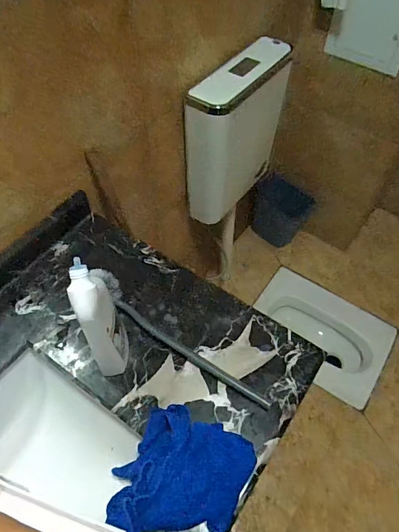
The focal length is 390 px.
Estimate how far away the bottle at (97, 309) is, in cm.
53.1
